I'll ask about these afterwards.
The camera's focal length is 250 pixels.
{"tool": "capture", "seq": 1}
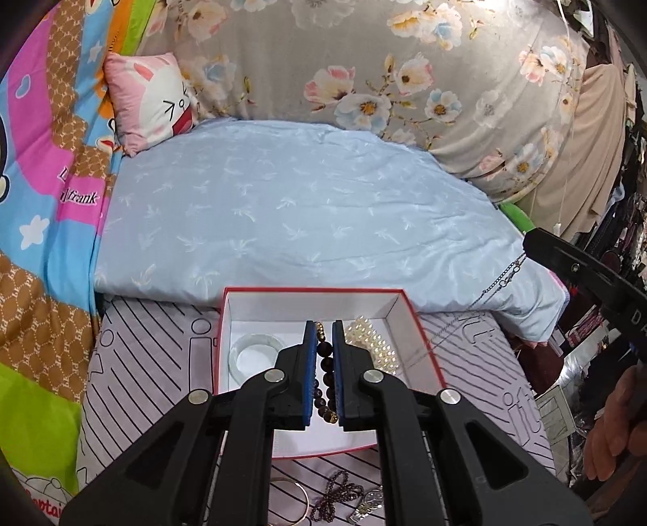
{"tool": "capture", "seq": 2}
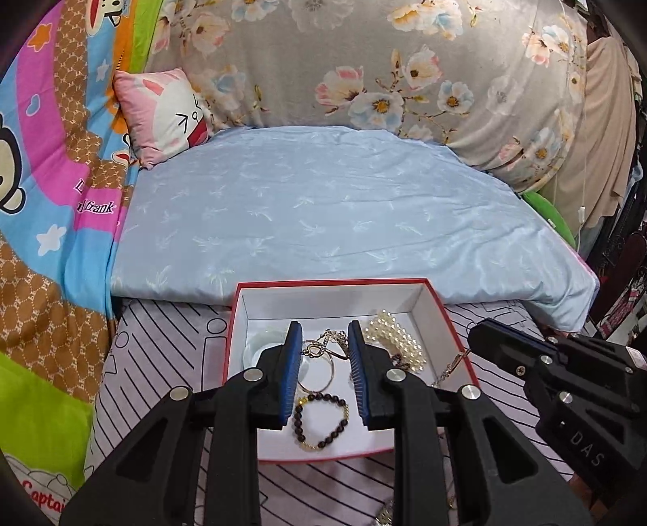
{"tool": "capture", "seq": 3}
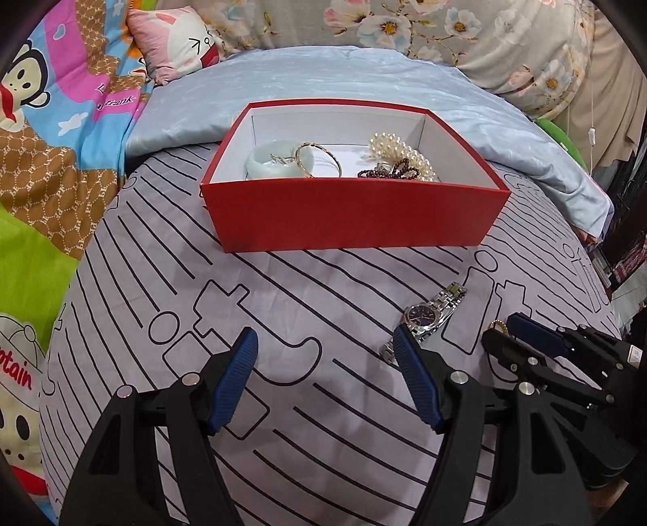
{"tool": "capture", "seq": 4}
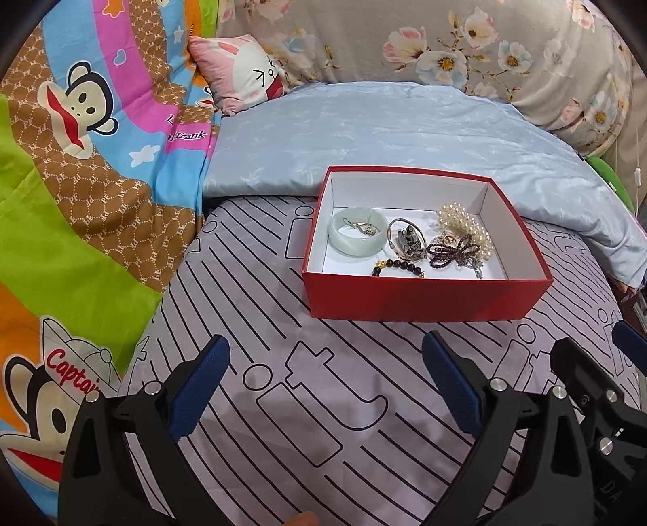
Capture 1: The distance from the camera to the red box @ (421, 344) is 27.0 cm.
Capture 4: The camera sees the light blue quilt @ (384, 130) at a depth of 46.4 cm.
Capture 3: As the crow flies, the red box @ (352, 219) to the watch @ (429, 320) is 8.5 cm.
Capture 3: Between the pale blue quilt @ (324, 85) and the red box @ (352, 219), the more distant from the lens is the pale blue quilt.
